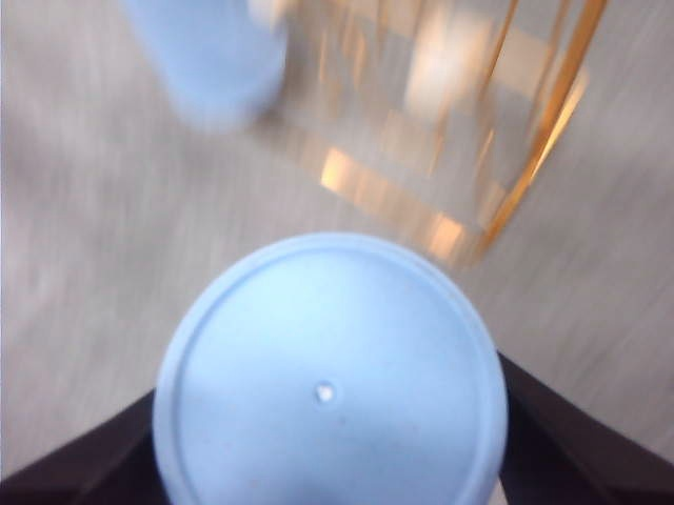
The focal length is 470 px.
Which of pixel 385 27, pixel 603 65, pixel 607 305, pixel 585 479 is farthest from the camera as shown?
pixel 385 27

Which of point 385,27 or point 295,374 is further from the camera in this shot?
point 385,27

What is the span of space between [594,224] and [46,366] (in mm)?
370

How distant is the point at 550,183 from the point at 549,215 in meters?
0.02

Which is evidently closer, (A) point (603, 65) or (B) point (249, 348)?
(B) point (249, 348)

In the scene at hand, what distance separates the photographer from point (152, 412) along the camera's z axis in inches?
3.30

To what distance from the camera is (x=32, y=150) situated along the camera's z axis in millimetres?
381

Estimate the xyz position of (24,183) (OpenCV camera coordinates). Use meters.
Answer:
(-0.251, -0.053, 0.373)

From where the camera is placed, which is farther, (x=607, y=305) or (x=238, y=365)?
(x=607, y=305)

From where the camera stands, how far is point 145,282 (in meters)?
0.33

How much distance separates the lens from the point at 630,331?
27.1 cm

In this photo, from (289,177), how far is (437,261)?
119mm

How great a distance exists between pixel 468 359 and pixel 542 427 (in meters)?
0.02

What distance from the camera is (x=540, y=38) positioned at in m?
0.33

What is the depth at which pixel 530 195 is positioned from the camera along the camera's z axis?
301mm

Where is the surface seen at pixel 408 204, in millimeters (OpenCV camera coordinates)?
(41, -31, 314)

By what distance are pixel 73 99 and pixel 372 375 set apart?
40.8 centimetres

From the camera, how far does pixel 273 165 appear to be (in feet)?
1.11

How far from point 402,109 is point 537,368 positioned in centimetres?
18.9

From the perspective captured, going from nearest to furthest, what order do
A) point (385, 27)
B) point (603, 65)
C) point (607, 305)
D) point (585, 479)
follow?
point (585, 479) < point (607, 305) < point (603, 65) < point (385, 27)

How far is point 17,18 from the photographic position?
1.386 ft

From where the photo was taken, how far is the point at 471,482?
0.07 metres

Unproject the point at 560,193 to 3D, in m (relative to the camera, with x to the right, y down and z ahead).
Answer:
(0.134, -0.036, 0.298)
